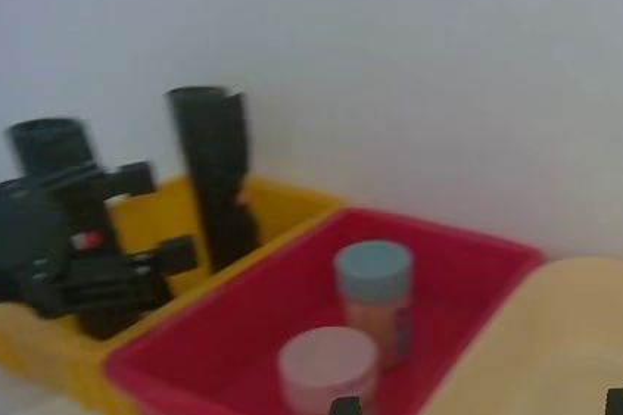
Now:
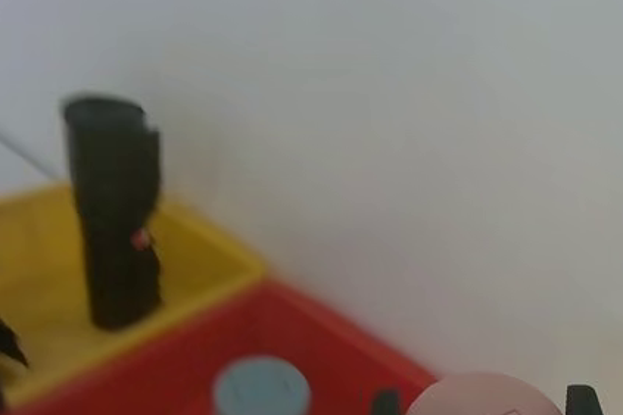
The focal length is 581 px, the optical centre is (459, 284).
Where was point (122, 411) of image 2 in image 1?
[262, 314]
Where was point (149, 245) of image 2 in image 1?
[244, 205]
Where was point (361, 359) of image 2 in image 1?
[437, 243]
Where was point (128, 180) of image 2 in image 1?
[224, 142]
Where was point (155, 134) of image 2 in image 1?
[237, 96]
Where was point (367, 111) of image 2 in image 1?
[394, 41]
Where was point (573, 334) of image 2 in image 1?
[603, 166]
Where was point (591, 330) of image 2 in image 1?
[616, 156]
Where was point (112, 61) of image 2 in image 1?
[178, 79]
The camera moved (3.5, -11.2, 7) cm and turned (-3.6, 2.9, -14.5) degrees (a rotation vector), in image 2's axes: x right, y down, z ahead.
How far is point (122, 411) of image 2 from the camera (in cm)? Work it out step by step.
Match in image 1: (262, 314)
Lens distortion: small
Without the rotation = (262, 314) rotated by (3.6, -2.9, 14.5) degrees = (232, 223)
Disparity in y = 223 - 411 = -188 px
Pixels from centre = 223 - 284 = -61 px
Depth = (focal length * move down - pixels from centre * move ahead) / disparity = (581 * (-11.2) - (-61) * 7) / (-188) = (-6507.2 - (-427)) / (-188) = -6080.2 / (-188) = 32.3 cm
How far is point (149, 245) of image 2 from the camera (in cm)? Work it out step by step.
Match in image 1: (244, 205)
Lens distortion: small
Without the rotation = (244, 205) rotated by (3.6, -2.9, 14.5) degrees = (239, 109)
Disparity in y = 109 - 245 = -136 px
Pixels from centre = 109 - 284 = -175 px
Depth = (focal length * move down - pixels from centre * move ahead) / disparity = (581 * (-11.2) - (-175) * 7) / (-136) = (-6507.2 - (-1225)) / (-136) = -5282.2 / (-136) = 38.8 cm
